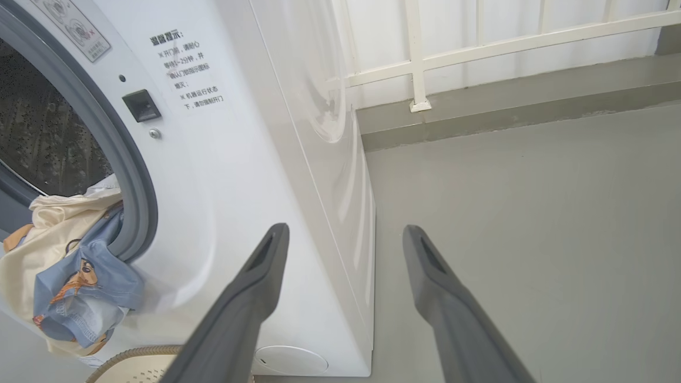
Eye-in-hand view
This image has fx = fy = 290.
Work out how far the white railing at (500, 49) is from the camera's viewpoint. Use centimeters. Answer in a sentence. The scene depth at the white railing at (500, 49) is 83.0 centimeters.
does the camera sit more than 160 centimeters from the point at (397, 108) No
Tell me how far into the scene the point at (393, 128) sits, measured from the camera. Use centimeters. Answer in a sentence. From the viewpoint of this photo, the point at (393, 128) is 92.8 centimeters away.
If I'm looking through this camera, how far away is the point at (567, 98) in centimeters? Answer in a sentence. Judging by eye, the point at (567, 98) is 83.3 centimeters from the camera.
